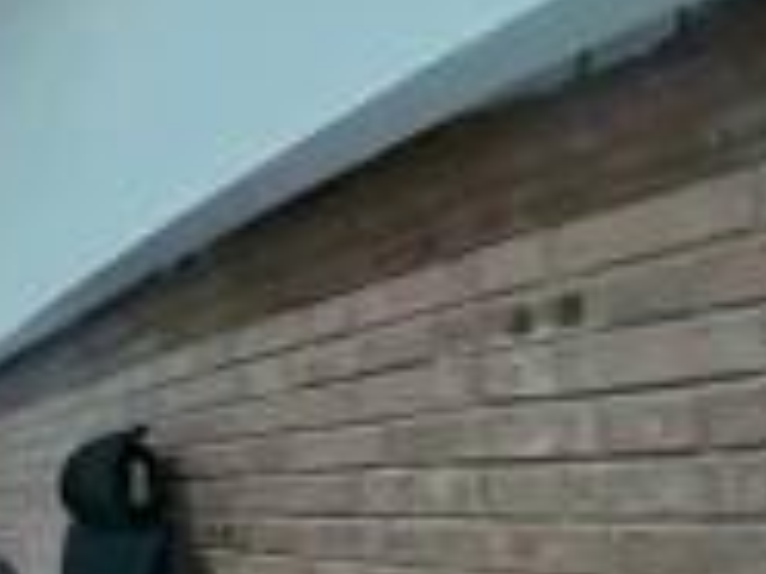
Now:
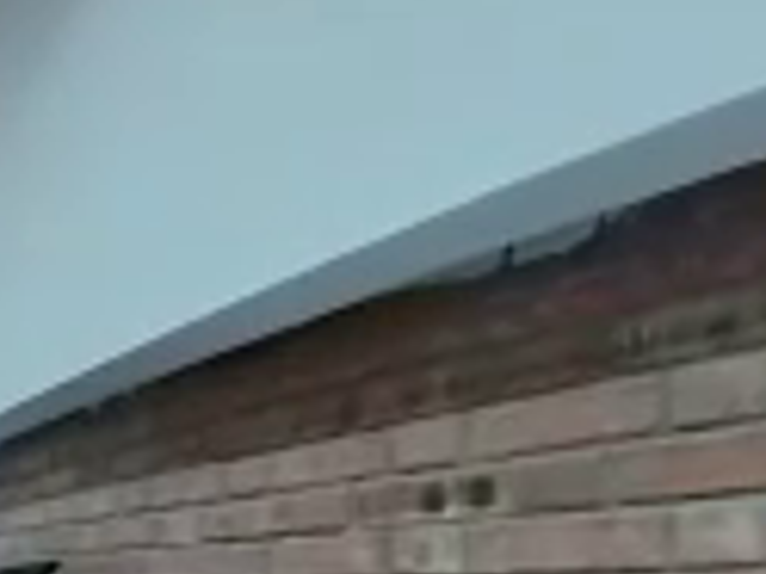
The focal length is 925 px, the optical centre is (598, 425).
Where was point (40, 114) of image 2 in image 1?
out of view
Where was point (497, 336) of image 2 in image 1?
[577, 149]
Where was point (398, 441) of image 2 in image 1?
[481, 266]
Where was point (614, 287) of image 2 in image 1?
[698, 86]
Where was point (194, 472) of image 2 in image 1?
[276, 321]
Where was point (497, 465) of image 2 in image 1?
[585, 281]
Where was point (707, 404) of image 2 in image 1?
out of view
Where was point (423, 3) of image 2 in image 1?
out of view
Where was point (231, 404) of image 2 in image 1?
[307, 248]
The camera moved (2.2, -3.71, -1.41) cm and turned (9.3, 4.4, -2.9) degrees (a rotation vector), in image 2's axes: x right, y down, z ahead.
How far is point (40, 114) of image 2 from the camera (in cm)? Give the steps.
Same point in image 1: out of view, so can't triangulate
Estimated depth ~ 167.7 cm
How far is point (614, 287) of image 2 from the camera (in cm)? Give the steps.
Same point in image 1: (698, 86)
Lens distortion: too large to triangulate
Estimated depth ~ 83.0 cm
